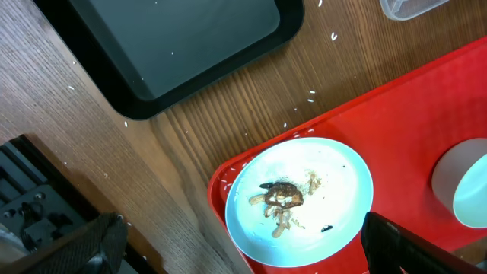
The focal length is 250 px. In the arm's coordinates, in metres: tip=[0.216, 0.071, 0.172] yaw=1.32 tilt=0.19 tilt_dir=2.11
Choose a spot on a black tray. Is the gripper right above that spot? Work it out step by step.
Black tray: at (134, 99)
Where the gripper would land: (220, 114)
Gap right in the image ≈ -0.086 m
Gap up in the image ≈ 0.019 m
Image right, in the arm's axes = (cos(yaw), sin(yaw)) = (cos(1.32), sin(1.32)) = (0.248, 0.969)
Image up, in the arm's axes = (-sin(yaw), cos(yaw)) = (-0.969, 0.248)
Move = gap right × image right + gap up × image up = -0.086 × (0.248, 0.969) + 0.019 × (-0.969, 0.248) = (-0.040, -0.079) m
New position = tip + move = (0.216, 0.071) + (-0.040, -0.079) = (0.176, -0.008) m
Length of the move = √((-0.040)² + (-0.079)²) = 0.089 m
Lined up (within 0.02 m)? 0.089 ≥ 0.02, so no
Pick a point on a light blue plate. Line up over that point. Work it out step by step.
Light blue plate: at (303, 246)
Where the gripper would land: (220, 114)
Gap right in the image ≈ 0.109 m
Gap up in the image ≈ -0.186 m
Image right, in the arm's axes = (cos(yaw), sin(yaw)) = (cos(1.32), sin(1.32)) = (0.248, 0.969)
Image up, in the arm's axes = (-sin(yaw), cos(yaw)) = (-0.969, 0.248)
Move = gap right × image right + gap up × image up = 0.109 × (0.248, 0.969) + (-0.186) × (-0.969, 0.248) = (0.207, 0.059) m
New position = tip + move = (0.216, 0.071) + (0.207, 0.059) = (0.423, 0.130) m
Length of the move = √(0.207² + 0.059²) = 0.215 m
Lined up already (within 0.02 m)? 0.215 ≥ 0.02, so no
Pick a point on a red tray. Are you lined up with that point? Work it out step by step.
Red tray: at (420, 114)
Where the gripper would land: (220, 114)
Gap right in the image ≈ 0.245 m
Gap up in the image ≈ -0.005 m
Image right, in the arm's axes = (cos(yaw), sin(yaw)) = (cos(1.32), sin(1.32)) = (0.248, 0.969)
Image up, in the arm's axes = (-sin(yaw), cos(yaw)) = (-0.969, 0.248)
Move = gap right × image right + gap up × image up = 0.245 × (0.248, 0.969) + (-0.005) × (-0.969, 0.248) = (0.066, 0.236) m
New position = tip + move = (0.216, 0.071) + (0.066, 0.236) = (0.282, 0.307) m
Length of the move = √(0.066² + 0.236²) = 0.245 m
Lined up (within 0.02 m)? 0.245 ≥ 0.02, so no
